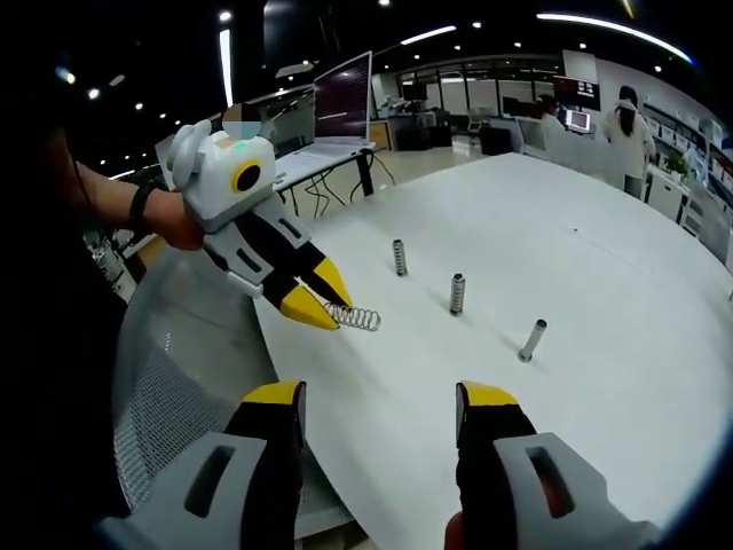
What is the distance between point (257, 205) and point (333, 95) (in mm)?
574

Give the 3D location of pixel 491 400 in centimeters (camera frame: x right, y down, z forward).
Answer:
(4.8, 4.9, 8.2)

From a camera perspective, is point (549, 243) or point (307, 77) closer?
point (549, 243)

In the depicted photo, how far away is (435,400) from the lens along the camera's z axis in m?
0.21

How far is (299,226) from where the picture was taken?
0.21 metres

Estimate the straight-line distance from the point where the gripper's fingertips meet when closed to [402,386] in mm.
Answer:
118

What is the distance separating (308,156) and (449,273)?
49.1cm

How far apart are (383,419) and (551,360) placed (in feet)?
0.64

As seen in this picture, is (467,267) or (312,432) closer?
(312,432)

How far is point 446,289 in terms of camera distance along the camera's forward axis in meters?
0.33

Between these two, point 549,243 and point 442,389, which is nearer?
point 442,389

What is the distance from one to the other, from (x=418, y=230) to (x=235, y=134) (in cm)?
37.6

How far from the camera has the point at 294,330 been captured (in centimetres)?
31.6

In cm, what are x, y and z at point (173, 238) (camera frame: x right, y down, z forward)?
(-20.0, -4.1, 17.7)

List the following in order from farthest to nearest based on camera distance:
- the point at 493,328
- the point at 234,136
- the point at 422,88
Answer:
the point at 422,88 > the point at 493,328 > the point at 234,136

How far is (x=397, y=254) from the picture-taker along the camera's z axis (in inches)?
13.30

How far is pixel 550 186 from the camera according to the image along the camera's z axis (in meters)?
0.56

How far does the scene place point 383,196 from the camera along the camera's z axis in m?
0.63

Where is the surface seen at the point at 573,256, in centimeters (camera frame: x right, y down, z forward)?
(35.0, -4.2, 32.2)

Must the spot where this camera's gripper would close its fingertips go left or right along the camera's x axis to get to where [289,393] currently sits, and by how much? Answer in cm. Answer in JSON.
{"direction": "left", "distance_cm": 4.0}

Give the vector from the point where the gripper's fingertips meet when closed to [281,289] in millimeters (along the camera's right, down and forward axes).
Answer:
(-75, -55, 48)

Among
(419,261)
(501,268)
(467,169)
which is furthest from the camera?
(467,169)

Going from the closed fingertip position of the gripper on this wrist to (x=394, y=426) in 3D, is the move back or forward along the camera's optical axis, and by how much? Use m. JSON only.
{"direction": "forward", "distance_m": 0.074}

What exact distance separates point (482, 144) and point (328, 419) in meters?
4.74

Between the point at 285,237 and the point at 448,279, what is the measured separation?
0.776 feet

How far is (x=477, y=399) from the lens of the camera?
86 millimetres

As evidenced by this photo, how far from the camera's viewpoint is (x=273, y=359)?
0.932 ft
